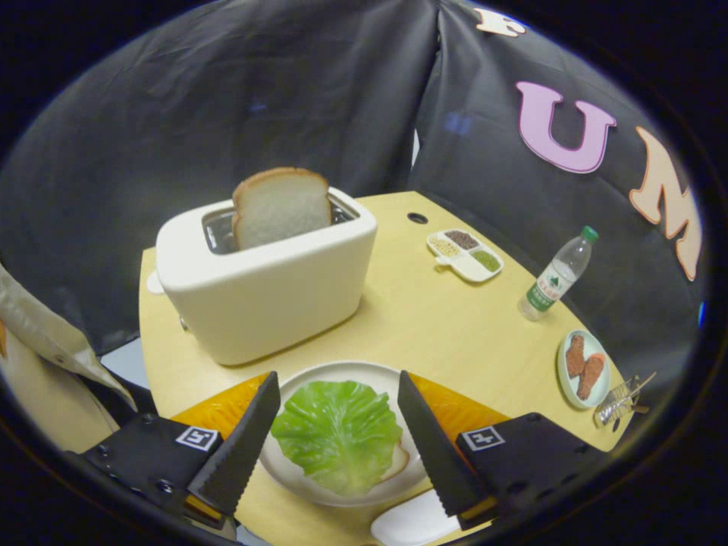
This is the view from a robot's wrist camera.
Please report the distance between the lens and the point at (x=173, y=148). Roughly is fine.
approx. 42 centimetres
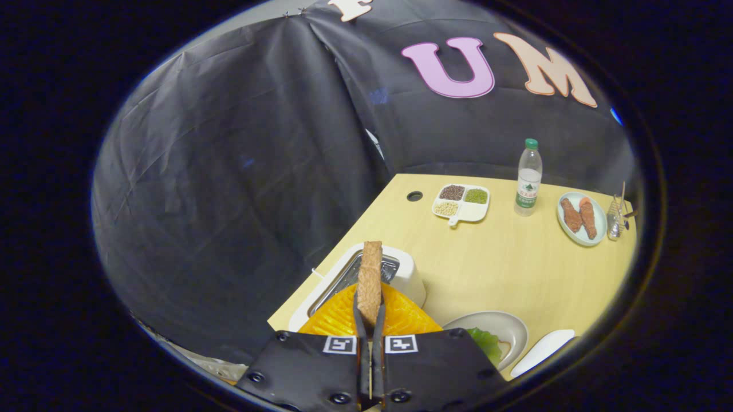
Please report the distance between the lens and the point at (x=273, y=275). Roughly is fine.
approx. 64 centimetres
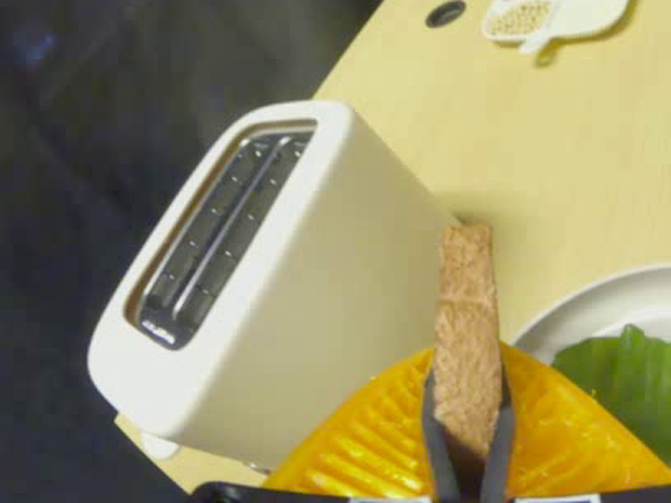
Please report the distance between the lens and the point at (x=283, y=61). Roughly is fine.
approx. 81 centimetres
